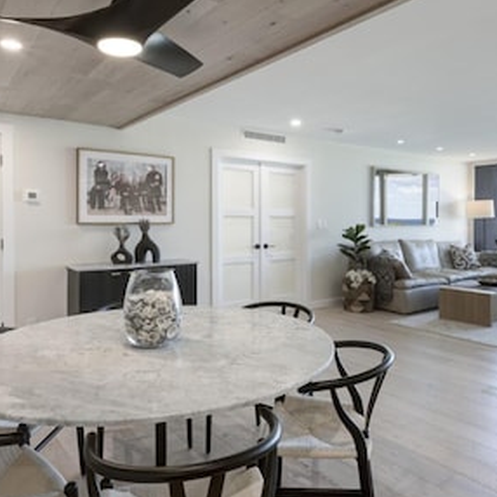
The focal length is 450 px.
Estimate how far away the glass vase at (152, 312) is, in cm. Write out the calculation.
Endpoints: (152, 267), (152, 348)
Real size ≈ 31.3 cm
Apparent size = 348 - 267 = 81 px
Distance = focal length · real size / apparent size = 450 · 31.3 / 81 = 173.9 cm
